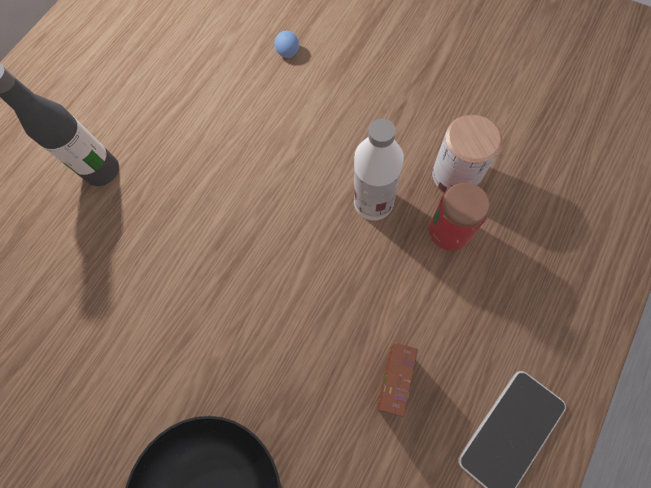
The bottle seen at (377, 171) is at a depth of 0.522 metres.
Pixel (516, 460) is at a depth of 0.537 metres.
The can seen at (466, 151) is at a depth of 0.565 metres.
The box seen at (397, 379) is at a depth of 0.516 metres.
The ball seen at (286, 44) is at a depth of 0.732 metres.
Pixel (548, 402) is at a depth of 0.556 metres.
